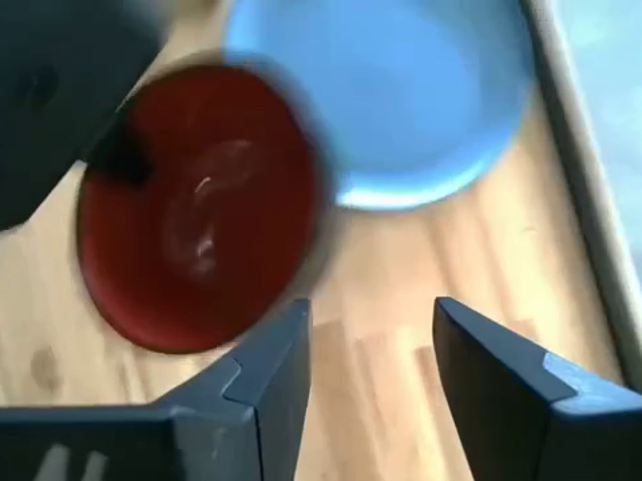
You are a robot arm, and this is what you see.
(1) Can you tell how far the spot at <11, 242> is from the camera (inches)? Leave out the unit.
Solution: 14.0
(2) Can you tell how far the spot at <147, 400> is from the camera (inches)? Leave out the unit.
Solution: 13.9
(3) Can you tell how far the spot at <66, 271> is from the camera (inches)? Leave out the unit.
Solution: 14.1
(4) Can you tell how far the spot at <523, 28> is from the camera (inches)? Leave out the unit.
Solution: 16.7
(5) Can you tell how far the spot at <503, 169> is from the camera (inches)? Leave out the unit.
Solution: 16.3
